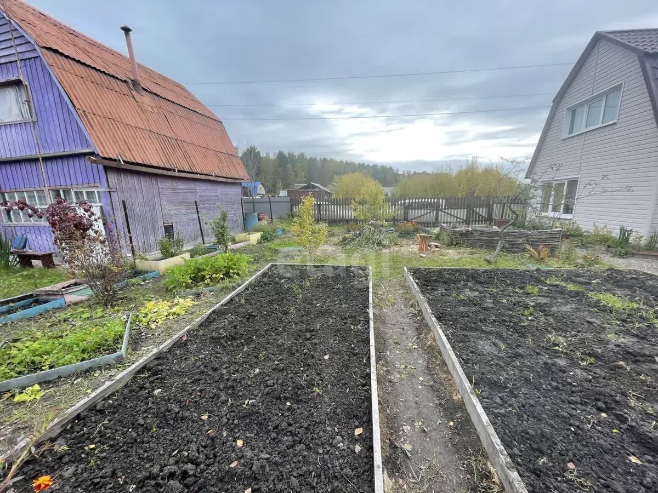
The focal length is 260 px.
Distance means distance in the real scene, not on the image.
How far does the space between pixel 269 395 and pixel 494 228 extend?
30.5 ft

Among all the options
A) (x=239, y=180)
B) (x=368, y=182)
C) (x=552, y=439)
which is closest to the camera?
(x=552, y=439)

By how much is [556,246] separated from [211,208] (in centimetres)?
1165

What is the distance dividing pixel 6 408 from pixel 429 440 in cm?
364

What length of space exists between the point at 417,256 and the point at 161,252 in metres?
7.11

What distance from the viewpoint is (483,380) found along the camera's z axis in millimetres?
2408

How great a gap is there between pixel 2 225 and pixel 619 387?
13.2 meters

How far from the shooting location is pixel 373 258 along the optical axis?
7.51 m

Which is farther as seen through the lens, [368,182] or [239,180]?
[368,182]

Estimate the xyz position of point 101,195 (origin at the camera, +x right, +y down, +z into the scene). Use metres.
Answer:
(-5.55, -1.25, 6.45)

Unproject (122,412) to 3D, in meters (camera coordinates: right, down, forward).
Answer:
(-1.68, 1.36, 2.14)

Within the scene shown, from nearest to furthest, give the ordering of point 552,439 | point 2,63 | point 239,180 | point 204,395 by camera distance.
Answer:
point 552,439, point 204,395, point 2,63, point 239,180

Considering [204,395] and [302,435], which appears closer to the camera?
[302,435]

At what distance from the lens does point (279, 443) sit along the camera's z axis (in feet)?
6.09

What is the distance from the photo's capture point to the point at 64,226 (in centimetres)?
387

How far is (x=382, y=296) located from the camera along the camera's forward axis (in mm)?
4836

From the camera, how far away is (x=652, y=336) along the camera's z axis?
119 inches

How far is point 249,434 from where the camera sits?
193cm

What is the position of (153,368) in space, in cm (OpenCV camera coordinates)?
(-178, 125, 268)

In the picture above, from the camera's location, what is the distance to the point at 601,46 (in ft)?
28.4

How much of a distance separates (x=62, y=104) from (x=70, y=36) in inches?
122

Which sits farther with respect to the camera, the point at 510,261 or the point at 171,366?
the point at 510,261

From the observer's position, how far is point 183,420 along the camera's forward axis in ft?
6.73
